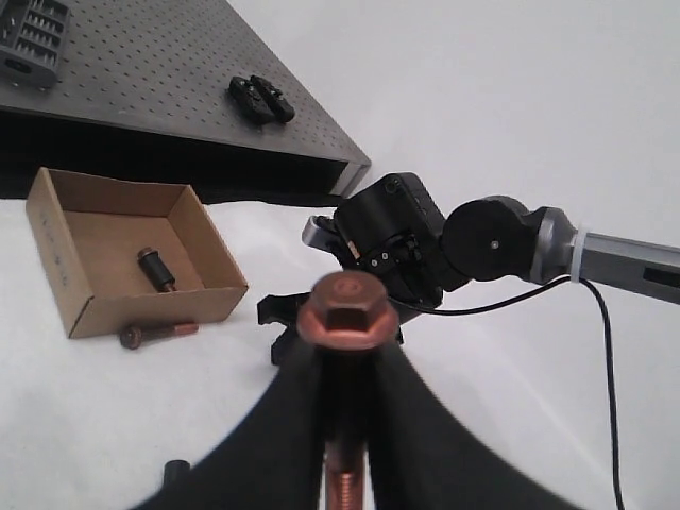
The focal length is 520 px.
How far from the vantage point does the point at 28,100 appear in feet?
1.677

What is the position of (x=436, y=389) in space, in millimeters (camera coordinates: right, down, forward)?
(116, 191, 640)

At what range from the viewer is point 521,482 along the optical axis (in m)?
0.065

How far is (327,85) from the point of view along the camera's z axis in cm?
101.5

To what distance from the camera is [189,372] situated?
45.2cm

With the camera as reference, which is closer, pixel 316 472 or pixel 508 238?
pixel 316 472

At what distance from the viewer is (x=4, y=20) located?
1.808 ft

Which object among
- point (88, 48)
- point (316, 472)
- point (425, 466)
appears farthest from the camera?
point (88, 48)

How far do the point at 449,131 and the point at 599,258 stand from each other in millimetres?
513

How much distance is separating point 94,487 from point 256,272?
297mm

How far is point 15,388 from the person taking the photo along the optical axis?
0.361 meters

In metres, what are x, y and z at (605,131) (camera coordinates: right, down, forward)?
(0.347, -0.133, 0.694)

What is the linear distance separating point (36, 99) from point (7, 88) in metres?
0.025

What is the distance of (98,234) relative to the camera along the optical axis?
0.508 metres

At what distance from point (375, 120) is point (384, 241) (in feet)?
1.843

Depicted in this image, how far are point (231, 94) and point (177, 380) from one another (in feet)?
1.622

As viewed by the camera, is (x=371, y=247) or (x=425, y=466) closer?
(x=425, y=466)

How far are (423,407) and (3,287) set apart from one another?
1.404 feet

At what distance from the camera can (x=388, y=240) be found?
0.420m

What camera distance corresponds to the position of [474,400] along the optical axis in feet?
2.201

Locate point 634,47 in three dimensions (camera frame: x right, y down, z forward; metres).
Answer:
(0.369, -0.232, 0.664)

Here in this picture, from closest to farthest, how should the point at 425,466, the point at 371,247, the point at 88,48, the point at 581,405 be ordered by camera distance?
1. the point at 425,466
2. the point at 371,247
3. the point at 88,48
4. the point at 581,405

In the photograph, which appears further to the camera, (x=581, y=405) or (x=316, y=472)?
(x=581, y=405)
